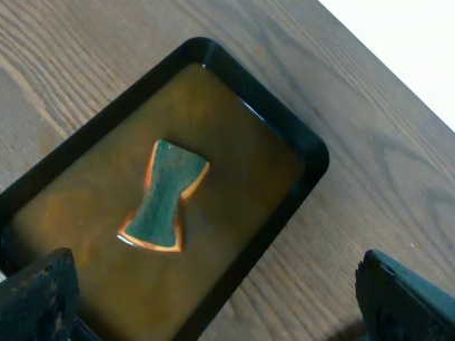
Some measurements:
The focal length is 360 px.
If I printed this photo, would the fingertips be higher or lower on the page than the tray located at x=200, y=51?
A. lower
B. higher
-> A
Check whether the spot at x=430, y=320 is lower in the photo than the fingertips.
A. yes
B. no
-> A
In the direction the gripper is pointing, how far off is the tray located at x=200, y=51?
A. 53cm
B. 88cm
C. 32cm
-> C
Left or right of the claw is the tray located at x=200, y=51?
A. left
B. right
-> A
